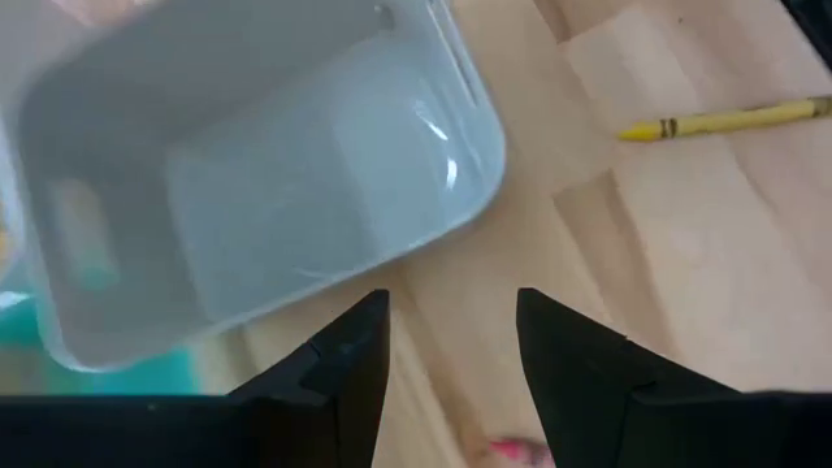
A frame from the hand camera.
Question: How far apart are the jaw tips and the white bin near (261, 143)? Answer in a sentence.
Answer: It measures 19.0 centimeters.

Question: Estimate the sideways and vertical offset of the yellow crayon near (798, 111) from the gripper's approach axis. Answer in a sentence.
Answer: Move 16.2 centimeters right and 4.5 centimeters up.

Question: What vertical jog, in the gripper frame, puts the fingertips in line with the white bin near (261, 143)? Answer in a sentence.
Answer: The gripper should go 2.3 centimeters up.

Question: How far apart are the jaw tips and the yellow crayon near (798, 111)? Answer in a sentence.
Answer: It measures 19.7 centimeters.

